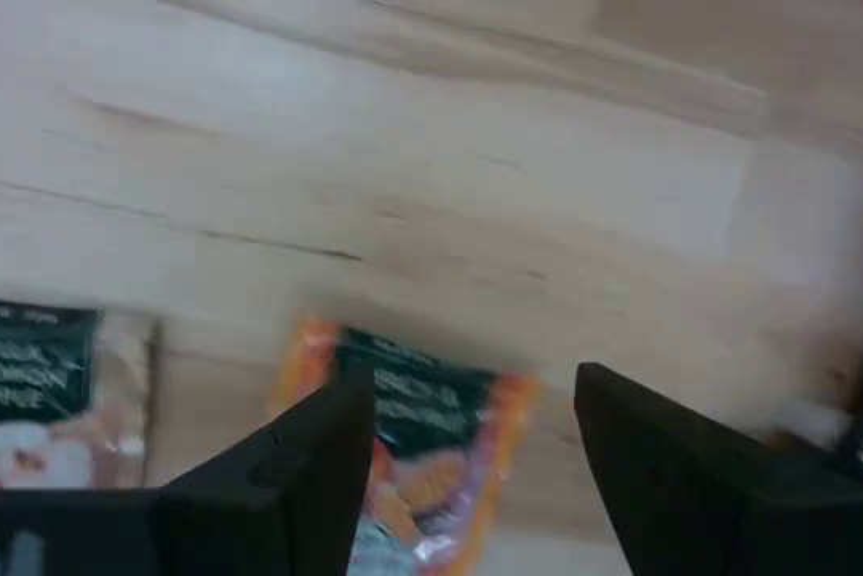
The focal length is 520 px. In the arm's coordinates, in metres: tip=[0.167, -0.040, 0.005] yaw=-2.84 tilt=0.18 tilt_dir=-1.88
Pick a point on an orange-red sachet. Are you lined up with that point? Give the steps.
Orange-red sachet: at (425, 432)
Spot straight below the gripper: (457, 340)
Offset right in the image ≈ -0.009 m
Offset up in the image ≈ -0.025 m
Image right, in the arm's axes = (cos(yaw), sin(yaw)) = (cos(-2.84), sin(-2.84)) = (-0.955, -0.297)
Image up, in the arm's axes = (-sin(yaw), cos(yaw)) = (0.297, -0.955)
Move = offset right * image right + offset up * image up = -0.009 * (-0.955, -0.297) + (-0.025) * (0.297, -0.955) = (0.001, 0.027) m
New position = tip + move = (0.167, -0.040) + (0.001, 0.027) = (0.168, -0.013) m
Distance to move = sqrt(0.001^2 + 0.027^2) = 0.027 m
Lined up (within 0.02 m)? 0.027 >= 0.02, so no
